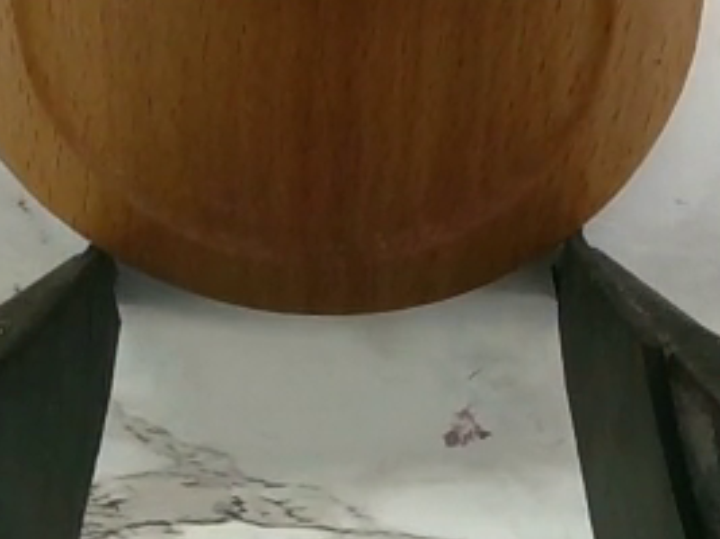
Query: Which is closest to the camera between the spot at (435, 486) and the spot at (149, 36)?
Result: The spot at (149, 36)
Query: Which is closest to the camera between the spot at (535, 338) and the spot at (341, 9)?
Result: The spot at (341, 9)
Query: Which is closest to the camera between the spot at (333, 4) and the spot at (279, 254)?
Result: The spot at (333, 4)
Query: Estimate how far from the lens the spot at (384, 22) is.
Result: About 12.3 cm
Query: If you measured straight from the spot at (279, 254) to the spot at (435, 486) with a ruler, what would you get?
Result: About 5.9 cm
